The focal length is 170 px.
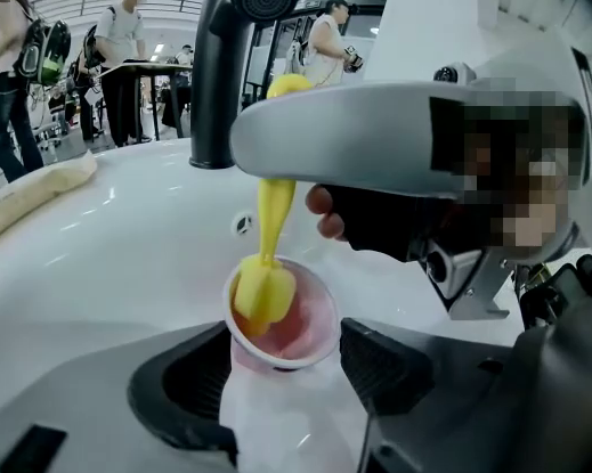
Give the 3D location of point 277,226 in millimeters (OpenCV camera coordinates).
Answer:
(-11, -6, 101)

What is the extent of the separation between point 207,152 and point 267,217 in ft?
0.291

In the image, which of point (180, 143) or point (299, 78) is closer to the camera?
point (299, 78)

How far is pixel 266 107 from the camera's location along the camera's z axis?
63mm

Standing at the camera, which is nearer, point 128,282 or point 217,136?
point 128,282

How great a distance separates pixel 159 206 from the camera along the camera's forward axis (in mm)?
96

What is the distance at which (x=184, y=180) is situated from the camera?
11.9 centimetres

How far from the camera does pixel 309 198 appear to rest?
0.110 metres

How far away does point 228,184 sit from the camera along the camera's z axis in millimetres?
135

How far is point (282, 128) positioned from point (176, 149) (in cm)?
14.4

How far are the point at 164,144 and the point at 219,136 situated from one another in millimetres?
77

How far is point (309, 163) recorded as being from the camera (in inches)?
2.59

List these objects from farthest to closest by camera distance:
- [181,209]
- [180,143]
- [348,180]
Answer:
[180,143] > [181,209] > [348,180]

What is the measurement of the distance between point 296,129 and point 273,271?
0.081m

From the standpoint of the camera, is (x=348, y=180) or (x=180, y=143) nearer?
(x=348, y=180)

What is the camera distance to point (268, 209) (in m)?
0.097

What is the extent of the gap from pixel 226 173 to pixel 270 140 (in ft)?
0.301

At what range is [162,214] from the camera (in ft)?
0.311

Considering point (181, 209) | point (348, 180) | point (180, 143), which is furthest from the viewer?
point (180, 143)

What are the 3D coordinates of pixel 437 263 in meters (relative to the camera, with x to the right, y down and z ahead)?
(0.099, 0.019, 0.101)

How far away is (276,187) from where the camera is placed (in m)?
0.092

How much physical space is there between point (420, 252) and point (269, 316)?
0.123 metres

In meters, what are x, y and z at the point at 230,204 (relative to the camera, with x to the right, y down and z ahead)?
(-0.051, -0.025, 0.127)
